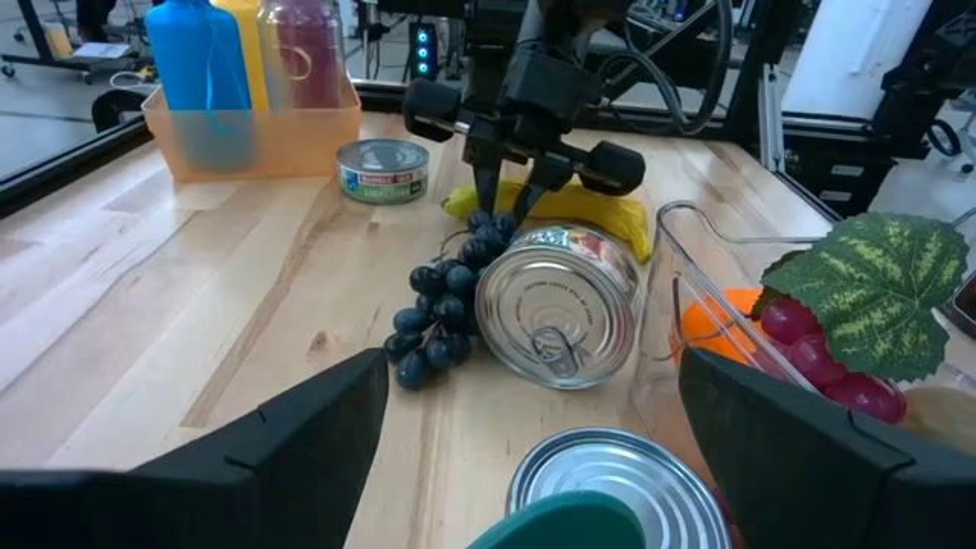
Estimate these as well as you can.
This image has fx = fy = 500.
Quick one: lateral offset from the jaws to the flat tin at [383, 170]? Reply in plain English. In the left-right direction, the flat tin at [383, 170] is displaced from the claw by 10.9 centimeters left.
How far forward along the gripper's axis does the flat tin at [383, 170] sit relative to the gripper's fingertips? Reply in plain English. The remaining forward travel before the fingers are even with the flat tin at [383, 170] is 35.3 centimeters.
